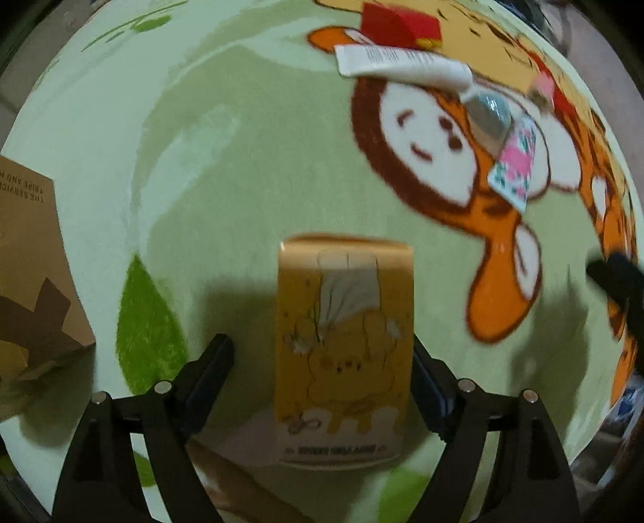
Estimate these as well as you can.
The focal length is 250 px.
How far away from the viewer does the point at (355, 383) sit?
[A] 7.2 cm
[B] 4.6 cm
A
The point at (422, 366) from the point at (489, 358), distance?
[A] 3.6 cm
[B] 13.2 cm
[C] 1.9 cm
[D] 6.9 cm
D
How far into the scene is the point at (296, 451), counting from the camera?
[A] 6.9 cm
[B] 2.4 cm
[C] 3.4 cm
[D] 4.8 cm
A
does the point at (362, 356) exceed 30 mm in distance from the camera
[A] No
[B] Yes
B
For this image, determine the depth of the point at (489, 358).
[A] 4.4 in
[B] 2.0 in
A
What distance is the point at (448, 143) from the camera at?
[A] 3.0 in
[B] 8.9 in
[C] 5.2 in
C
